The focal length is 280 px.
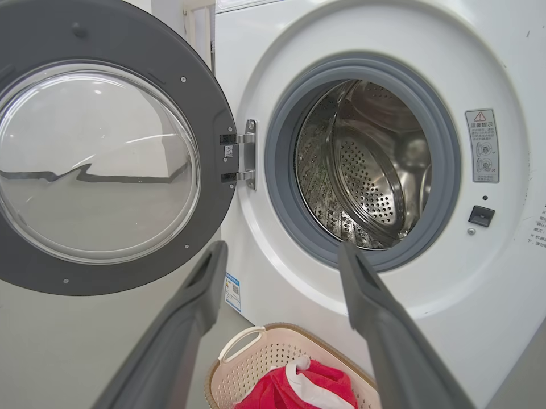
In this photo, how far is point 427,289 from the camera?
1.298ft

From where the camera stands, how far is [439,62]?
12.96 inches

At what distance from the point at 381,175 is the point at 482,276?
48.8 cm

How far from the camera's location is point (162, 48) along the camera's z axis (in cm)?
43.3

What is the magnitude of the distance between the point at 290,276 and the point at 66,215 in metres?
0.409

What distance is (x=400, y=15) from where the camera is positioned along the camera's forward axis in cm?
34.3

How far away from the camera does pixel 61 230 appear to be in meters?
0.414

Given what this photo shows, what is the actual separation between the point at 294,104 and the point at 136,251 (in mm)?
383

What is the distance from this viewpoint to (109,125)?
0.407 metres

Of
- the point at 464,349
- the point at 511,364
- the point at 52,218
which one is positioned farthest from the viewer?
the point at 52,218

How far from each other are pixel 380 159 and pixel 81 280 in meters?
0.746

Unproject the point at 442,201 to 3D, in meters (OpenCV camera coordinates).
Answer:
(0.215, -0.004, 0.357)

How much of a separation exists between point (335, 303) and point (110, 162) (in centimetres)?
45.2

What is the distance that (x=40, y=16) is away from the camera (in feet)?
1.142

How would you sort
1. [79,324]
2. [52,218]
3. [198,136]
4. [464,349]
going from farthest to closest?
1. [79,324]
2. [198,136]
3. [52,218]
4. [464,349]

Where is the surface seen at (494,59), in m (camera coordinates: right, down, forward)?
(0.222, -0.146, 0.285)

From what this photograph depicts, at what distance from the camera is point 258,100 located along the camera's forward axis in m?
0.543

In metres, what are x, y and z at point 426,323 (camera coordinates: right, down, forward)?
(0.218, 0.171, 0.386)

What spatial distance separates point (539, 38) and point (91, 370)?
0.934 metres

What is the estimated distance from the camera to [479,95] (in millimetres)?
310

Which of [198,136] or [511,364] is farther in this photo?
[198,136]

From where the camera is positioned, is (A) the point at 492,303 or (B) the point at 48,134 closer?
(A) the point at 492,303

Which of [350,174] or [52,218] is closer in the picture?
[52,218]
